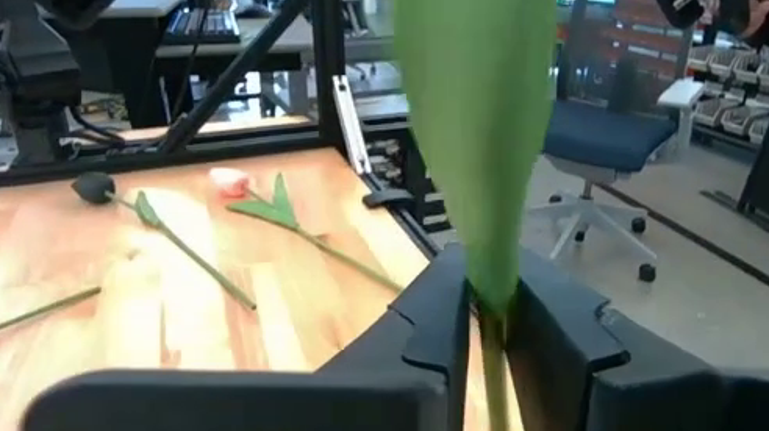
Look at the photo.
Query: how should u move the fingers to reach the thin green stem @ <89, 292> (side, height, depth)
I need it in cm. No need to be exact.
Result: left: 31, down: 18, forward: 27
